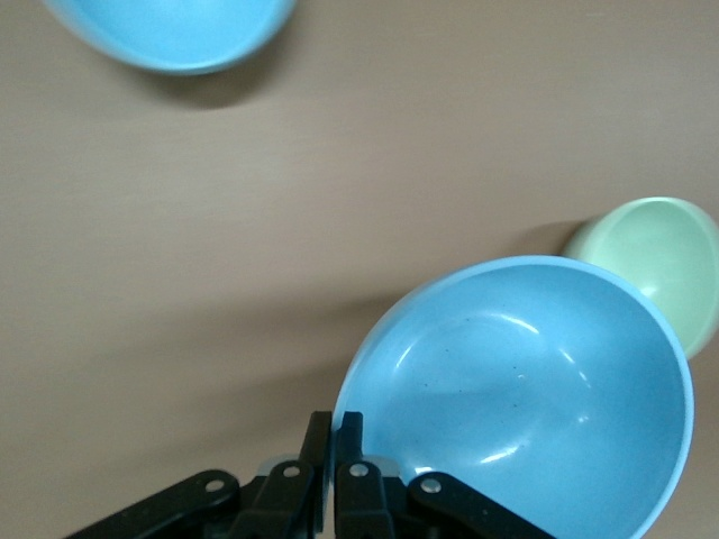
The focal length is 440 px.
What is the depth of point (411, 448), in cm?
18.0
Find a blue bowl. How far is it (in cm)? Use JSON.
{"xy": [528, 376], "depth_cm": 17.8}
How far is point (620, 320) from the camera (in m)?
0.16
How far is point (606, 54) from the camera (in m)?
0.35
